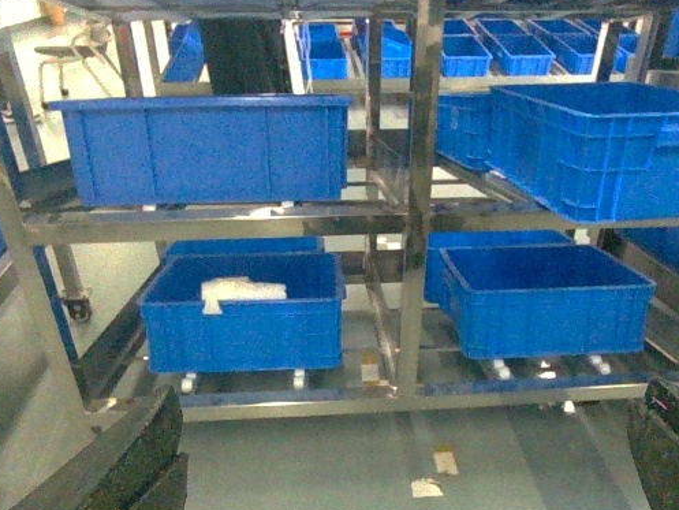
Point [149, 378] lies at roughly 1363 mm from the camera.
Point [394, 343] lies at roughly 1357 mm from the camera.
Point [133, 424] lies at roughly 86 mm from the camera.
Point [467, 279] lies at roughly 1489 mm from the camera.
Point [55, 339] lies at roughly 1016 mm from the camera.
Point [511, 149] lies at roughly 1053 mm from the camera.
